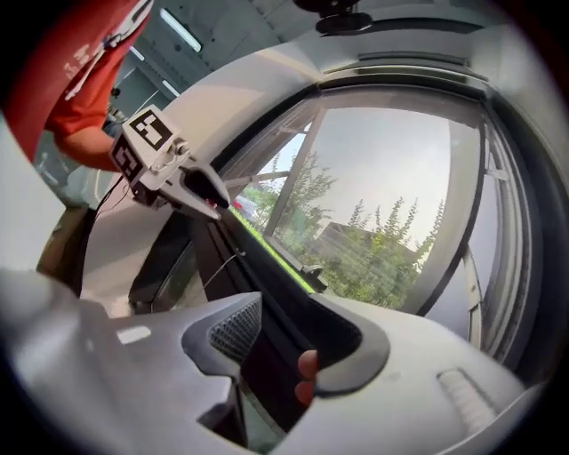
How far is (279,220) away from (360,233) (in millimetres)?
382

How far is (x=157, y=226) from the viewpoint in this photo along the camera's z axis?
37.8 cm

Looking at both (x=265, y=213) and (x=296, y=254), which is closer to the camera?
(x=296, y=254)

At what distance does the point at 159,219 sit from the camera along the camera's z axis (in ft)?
1.223

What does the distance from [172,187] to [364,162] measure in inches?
21.71

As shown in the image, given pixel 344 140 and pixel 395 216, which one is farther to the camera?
pixel 344 140

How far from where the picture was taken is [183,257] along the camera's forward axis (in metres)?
0.478

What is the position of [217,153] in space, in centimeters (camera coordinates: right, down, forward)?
(-22.9, -25.9, 40.7)

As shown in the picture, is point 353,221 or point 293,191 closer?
point 353,221

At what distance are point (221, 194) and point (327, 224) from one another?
389 mm

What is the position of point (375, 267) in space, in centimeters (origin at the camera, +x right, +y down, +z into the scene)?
(28.6, 12.2, 36.3)

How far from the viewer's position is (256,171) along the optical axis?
0.527 m

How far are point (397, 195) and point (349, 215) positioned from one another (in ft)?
0.553

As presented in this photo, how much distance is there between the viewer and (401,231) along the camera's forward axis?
32.2 cm

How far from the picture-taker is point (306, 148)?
0.580 m

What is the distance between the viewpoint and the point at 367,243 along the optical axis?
0.388 m

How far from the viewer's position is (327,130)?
0.532m
